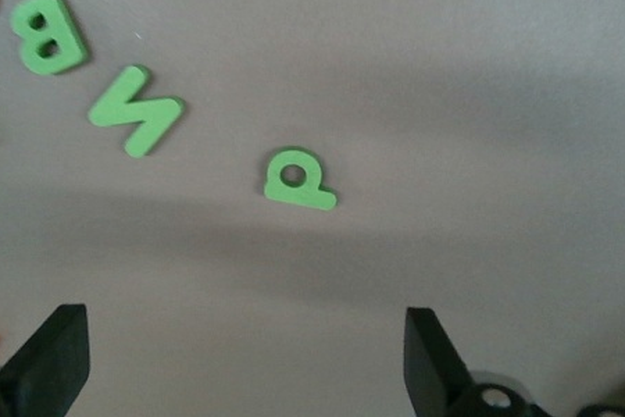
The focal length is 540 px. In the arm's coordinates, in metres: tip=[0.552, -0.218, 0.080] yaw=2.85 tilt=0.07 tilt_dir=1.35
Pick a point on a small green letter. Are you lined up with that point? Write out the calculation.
Small green letter: at (307, 193)
Going straight down, the gripper lands at: (256, 236)
Gap right in the picture ≈ 0.023 m
Gap up in the picture ≈ 0.023 m
Picture right, in the arm's axes = (cos(yaw), sin(yaw)) = (cos(2.85), sin(2.85)) = (-0.958, 0.287)
Picture up, in the arm's axes = (-sin(yaw), cos(yaw)) = (-0.287, -0.958)
Move = gap right × picture right + gap up × picture up = 0.023 × (-0.958, 0.287) + 0.023 × (-0.287, -0.958) = (-0.029, -0.015) m
Target = tip + move = (0.552, -0.218) + (-0.029, -0.015) = (0.523, -0.233) m
Distance to move = √((-0.029)² + (-0.015)²) = 0.033 m
Lined up (within 0.02 m)? 0.033 ≥ 0.02, so no
